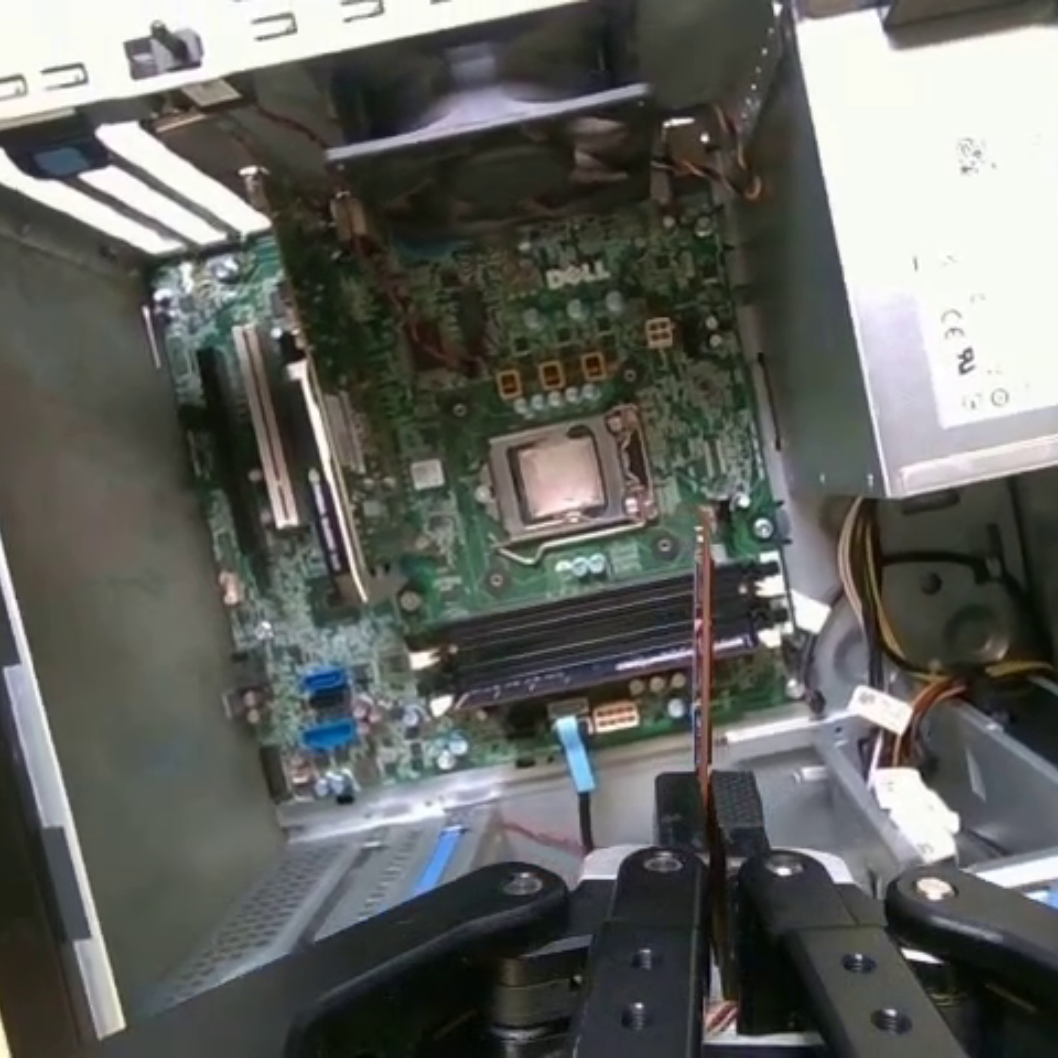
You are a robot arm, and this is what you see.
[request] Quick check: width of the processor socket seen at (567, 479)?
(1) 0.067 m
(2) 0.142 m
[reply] 1
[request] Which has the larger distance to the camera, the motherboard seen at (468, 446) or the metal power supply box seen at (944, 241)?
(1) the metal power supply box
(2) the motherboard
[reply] 2
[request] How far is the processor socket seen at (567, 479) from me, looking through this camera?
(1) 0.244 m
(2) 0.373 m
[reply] 2
